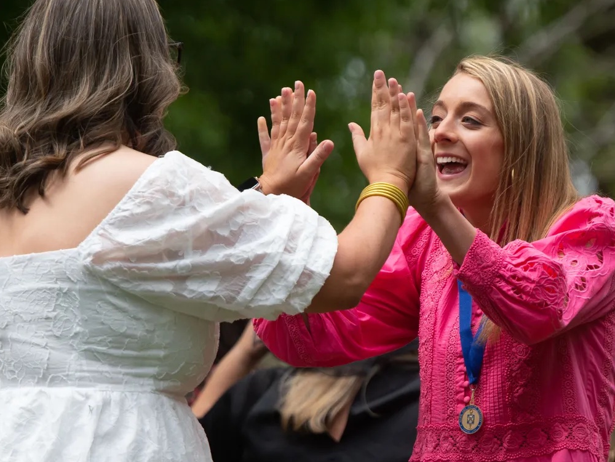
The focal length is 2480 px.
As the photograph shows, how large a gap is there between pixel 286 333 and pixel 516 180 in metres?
0.84

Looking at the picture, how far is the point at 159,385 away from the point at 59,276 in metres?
0.40

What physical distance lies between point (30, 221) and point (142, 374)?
46 centimetres

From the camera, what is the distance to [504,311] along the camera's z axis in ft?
20.2

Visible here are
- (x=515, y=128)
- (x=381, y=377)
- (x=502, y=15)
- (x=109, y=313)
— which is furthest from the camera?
(x=502, y=15)

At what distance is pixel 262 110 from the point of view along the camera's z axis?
660 inches

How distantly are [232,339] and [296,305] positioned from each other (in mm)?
6364

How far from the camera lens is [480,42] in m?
30.5

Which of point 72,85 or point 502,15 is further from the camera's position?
point 502,15

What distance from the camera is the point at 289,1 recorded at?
55.0 ft

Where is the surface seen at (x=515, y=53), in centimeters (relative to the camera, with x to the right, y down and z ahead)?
(69, -58, 818)

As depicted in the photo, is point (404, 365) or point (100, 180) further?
point (404, 365)

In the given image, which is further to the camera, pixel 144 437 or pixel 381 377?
pixel 381 377

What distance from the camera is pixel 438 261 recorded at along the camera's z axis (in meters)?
7.25

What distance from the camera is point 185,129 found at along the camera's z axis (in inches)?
635

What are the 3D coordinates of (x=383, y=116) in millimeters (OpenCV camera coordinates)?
(202, -303, 6584)

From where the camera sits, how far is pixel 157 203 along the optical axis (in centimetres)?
580

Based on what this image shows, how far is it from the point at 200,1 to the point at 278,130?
8.60m

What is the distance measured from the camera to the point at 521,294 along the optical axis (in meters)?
6.11

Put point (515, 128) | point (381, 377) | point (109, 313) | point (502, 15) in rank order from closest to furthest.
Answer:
point (109, 313) → point (515, 128) → point (381, 377) → point (502, 15)

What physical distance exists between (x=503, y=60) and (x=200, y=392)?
18.2 ft

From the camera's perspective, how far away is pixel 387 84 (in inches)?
262

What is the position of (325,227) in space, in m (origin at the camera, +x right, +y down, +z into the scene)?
(0.04, -0.01, 6.14)
